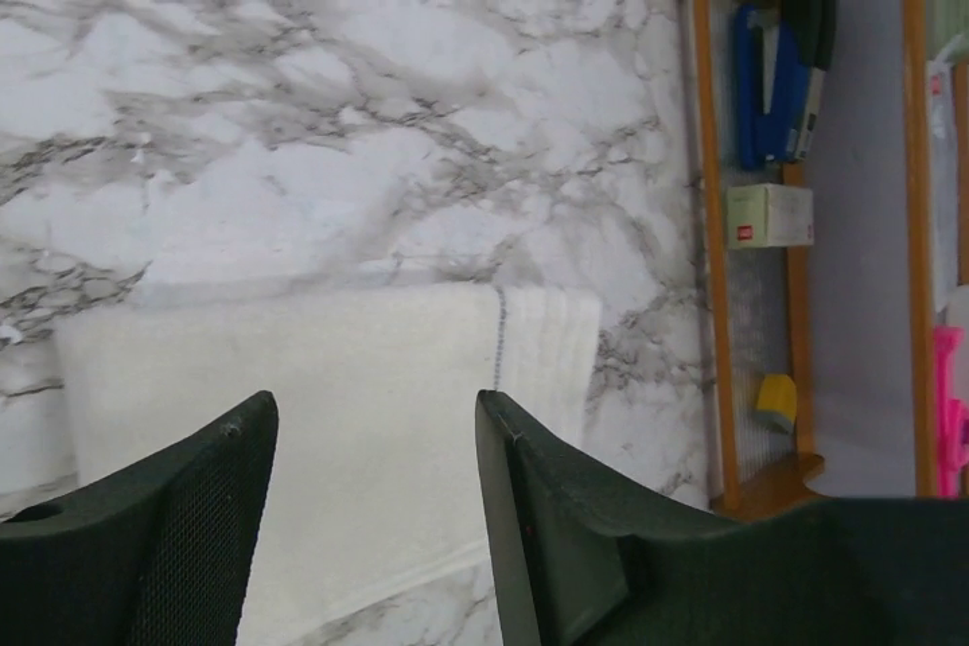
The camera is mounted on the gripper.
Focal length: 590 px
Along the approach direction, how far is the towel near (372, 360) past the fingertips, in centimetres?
10.9
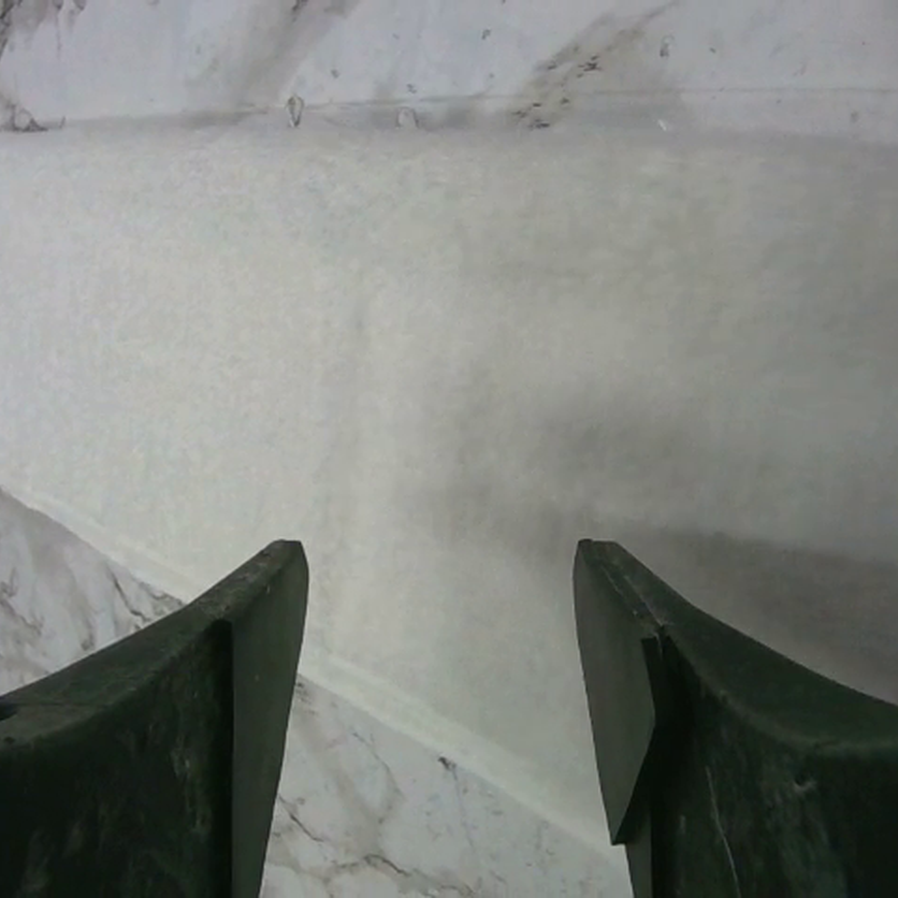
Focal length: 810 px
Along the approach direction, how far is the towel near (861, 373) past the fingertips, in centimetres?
1.5
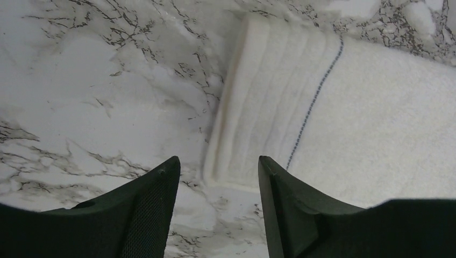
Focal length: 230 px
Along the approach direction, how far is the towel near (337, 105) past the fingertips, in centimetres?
6.6
